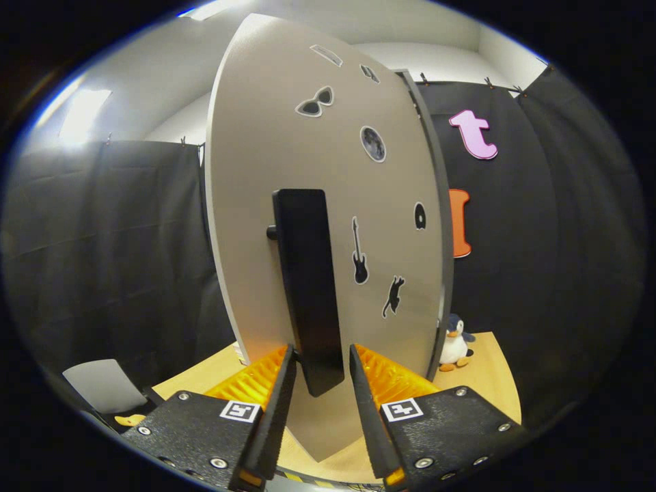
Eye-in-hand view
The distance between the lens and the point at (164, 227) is 36.6 inches.
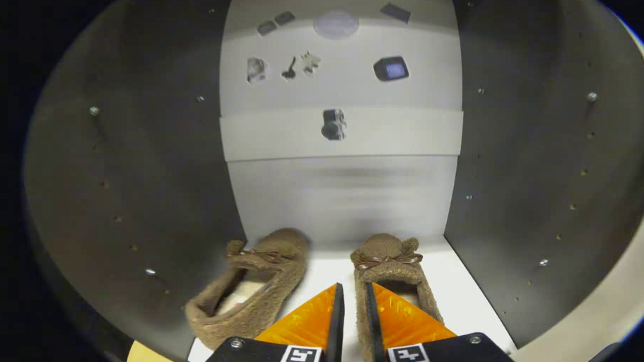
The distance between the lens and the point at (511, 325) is 5.0 inches.
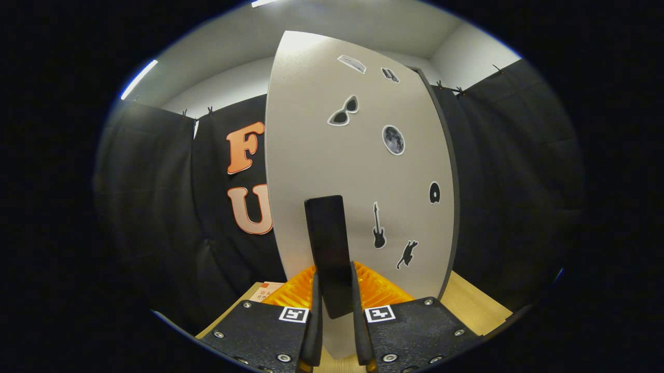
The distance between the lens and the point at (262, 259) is 29.4 inches.
